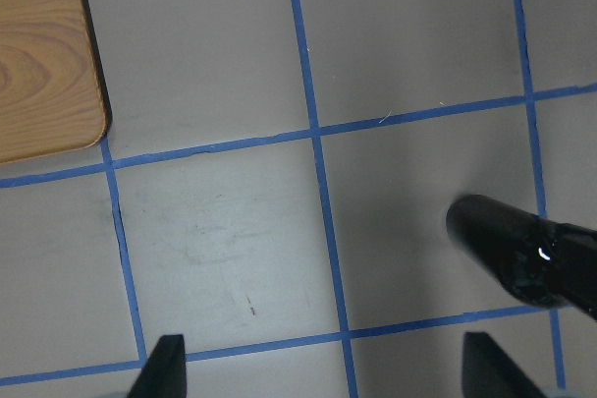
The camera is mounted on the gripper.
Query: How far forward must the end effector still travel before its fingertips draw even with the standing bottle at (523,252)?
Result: 7.6 in
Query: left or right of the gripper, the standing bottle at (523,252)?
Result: right
